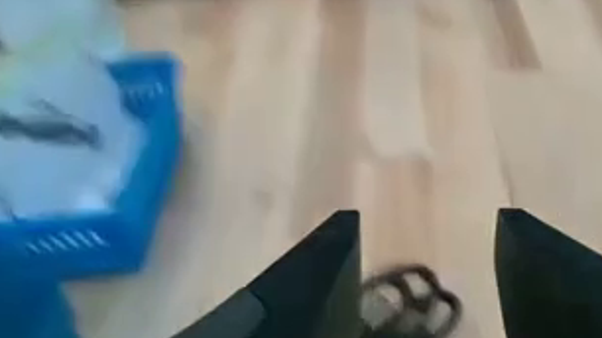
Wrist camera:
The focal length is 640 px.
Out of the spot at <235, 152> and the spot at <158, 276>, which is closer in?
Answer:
the spot at <158, 276>
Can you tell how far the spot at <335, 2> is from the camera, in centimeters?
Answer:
59.8 cm
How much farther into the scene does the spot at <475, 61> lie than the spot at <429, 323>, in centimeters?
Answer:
19.6 cm
